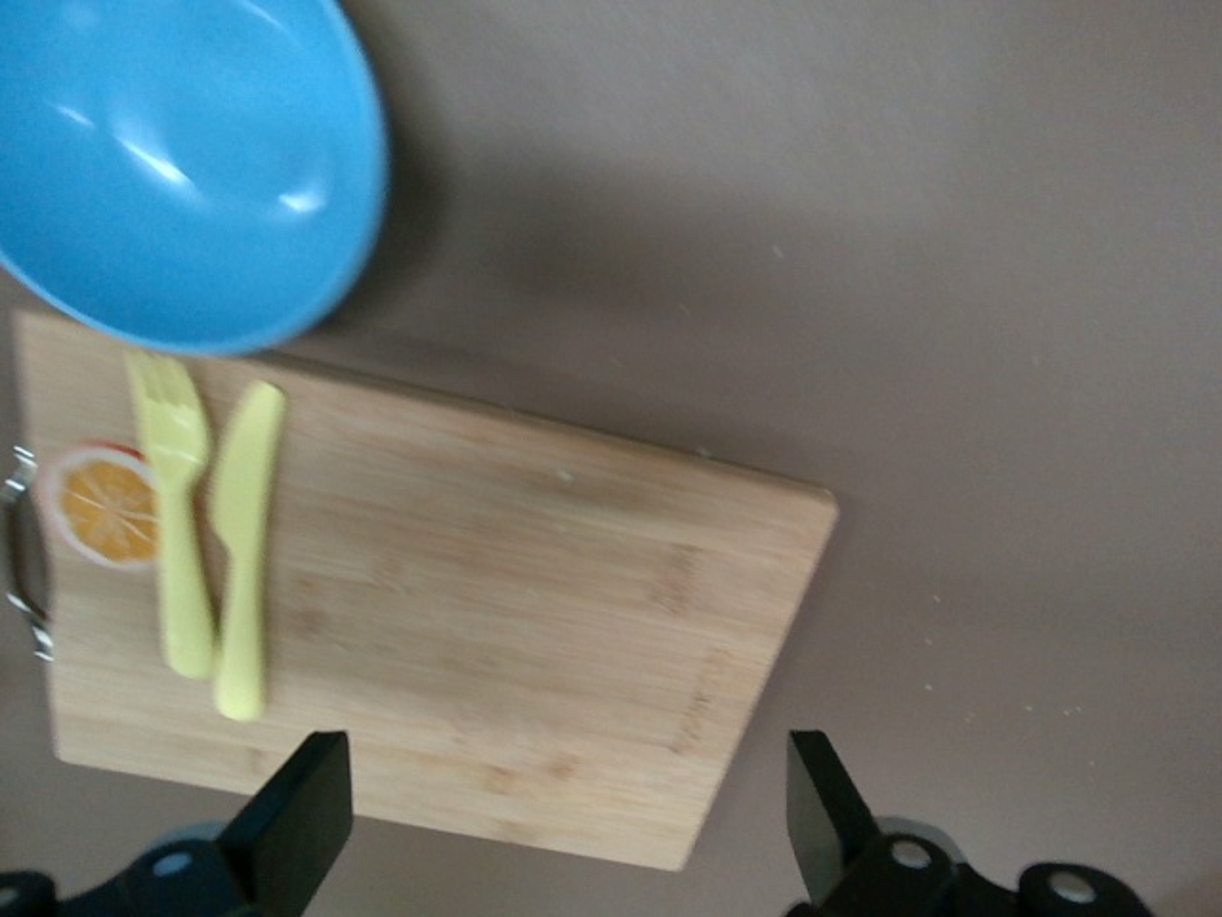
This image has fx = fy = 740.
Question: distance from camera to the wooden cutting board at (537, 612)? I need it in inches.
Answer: 12.9 inches

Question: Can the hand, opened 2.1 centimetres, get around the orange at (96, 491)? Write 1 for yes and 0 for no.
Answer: 0

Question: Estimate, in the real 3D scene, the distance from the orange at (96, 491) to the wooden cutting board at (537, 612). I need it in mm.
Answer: 188 millimetres

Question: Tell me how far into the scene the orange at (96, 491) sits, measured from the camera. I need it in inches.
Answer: 11.8 inches

